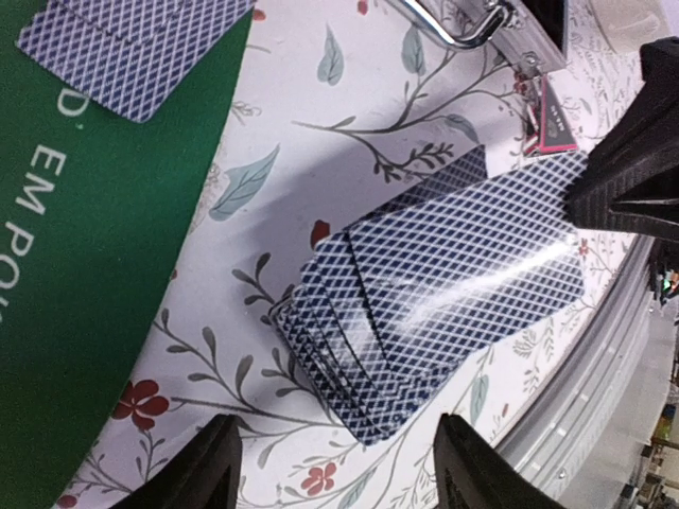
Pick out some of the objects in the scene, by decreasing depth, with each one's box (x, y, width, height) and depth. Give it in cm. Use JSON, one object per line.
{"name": "metal binder clip", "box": [402, 0, 113, 50], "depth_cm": 13.9}
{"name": "green board", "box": [0, 0, 249, 509], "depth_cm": 8.6}

